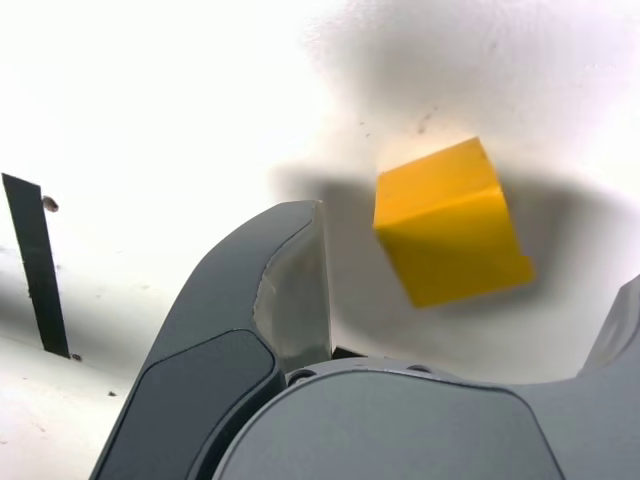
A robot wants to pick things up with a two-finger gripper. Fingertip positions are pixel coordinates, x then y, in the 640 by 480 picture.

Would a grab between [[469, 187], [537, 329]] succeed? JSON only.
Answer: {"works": false, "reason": "finger_hits_object"}

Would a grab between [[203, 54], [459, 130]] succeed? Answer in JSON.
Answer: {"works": false, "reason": "finger_hits_object"}

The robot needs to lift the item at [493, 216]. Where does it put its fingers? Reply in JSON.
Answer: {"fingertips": [[368, 233], [535, 181]]}

